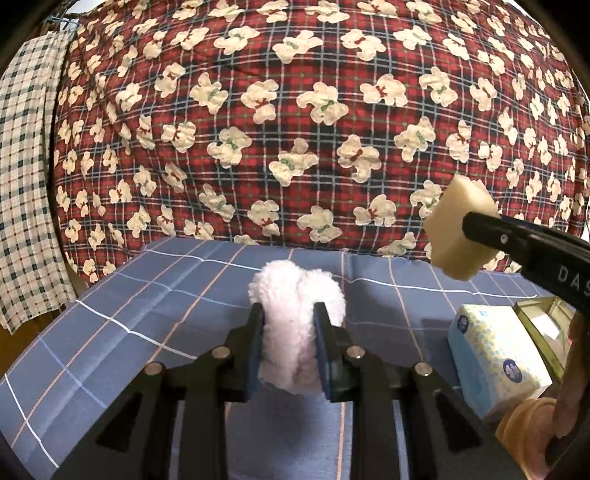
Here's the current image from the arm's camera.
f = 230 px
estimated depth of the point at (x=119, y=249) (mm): 485
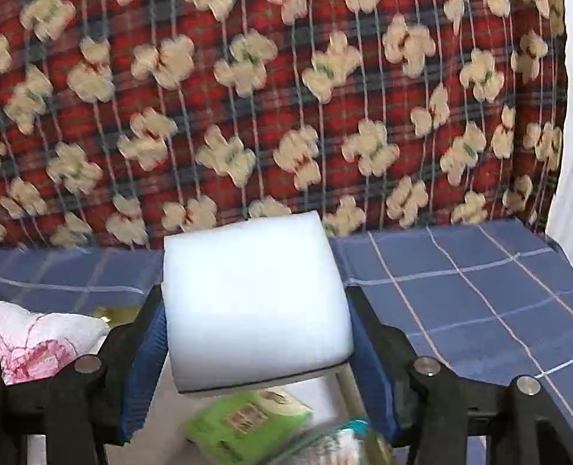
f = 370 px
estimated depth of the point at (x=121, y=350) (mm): 82
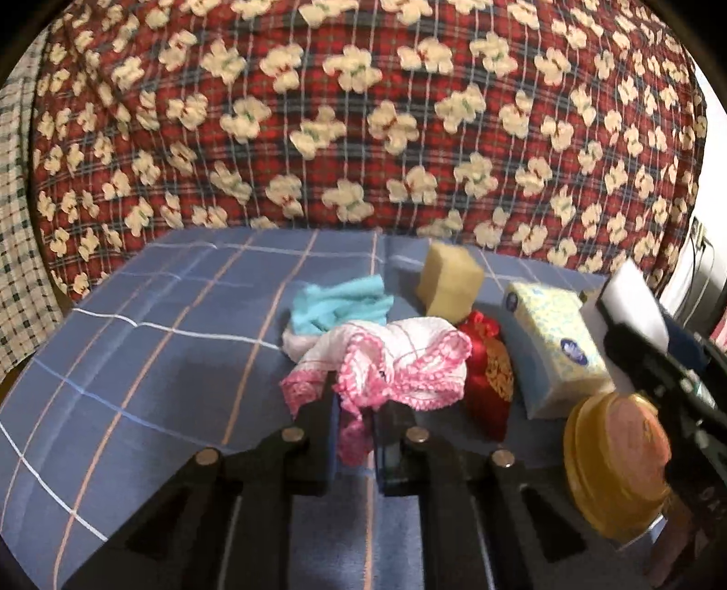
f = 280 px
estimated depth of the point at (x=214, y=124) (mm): 312
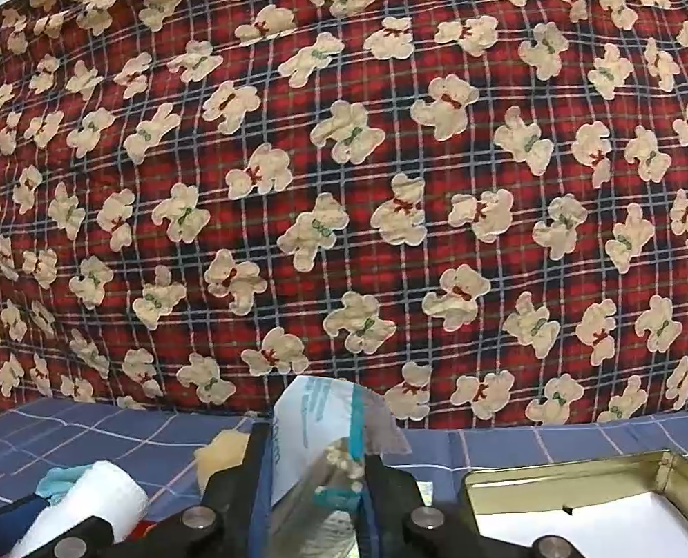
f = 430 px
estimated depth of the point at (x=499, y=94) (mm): 415
